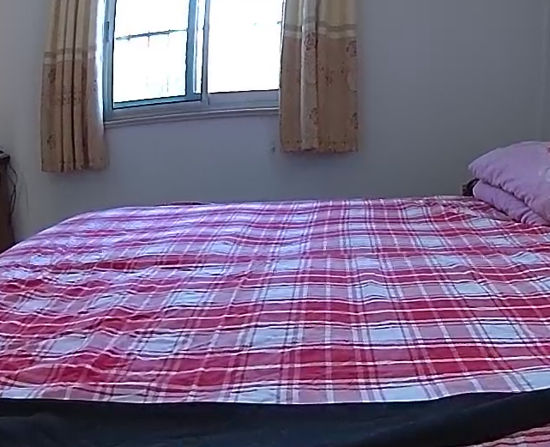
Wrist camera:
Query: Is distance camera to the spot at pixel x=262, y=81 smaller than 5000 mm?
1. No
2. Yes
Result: 2
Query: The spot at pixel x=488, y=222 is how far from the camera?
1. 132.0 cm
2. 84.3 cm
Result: 1
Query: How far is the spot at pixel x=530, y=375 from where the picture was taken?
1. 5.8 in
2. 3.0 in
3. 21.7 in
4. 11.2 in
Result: 3
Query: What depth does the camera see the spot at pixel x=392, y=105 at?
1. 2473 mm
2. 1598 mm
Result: 1
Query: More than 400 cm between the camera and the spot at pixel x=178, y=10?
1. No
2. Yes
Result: 1
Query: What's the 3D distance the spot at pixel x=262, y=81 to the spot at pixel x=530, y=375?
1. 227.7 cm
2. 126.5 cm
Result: 1
